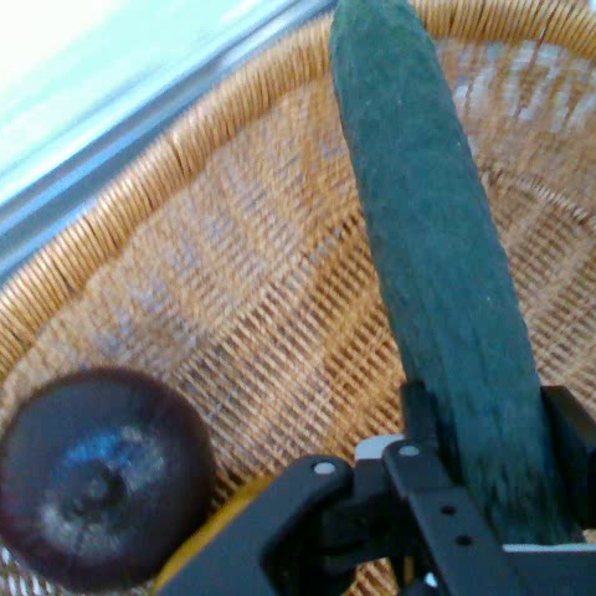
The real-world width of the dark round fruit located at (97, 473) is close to 8 cm.
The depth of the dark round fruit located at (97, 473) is 26 cm.
